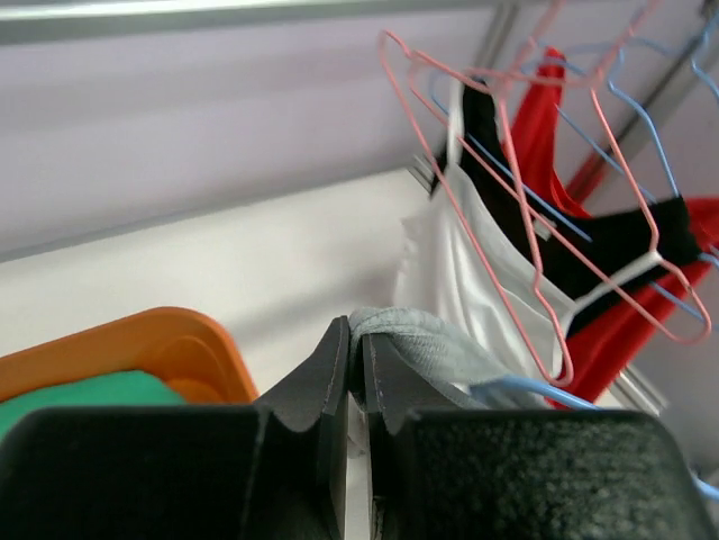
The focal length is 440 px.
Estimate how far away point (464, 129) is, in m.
0.486
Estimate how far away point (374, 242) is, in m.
0.769
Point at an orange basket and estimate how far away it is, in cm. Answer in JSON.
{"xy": [178, 345], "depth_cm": 47.6}
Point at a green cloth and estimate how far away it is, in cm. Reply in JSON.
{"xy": [126, 387], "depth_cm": 46.4}
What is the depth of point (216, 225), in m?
0.725
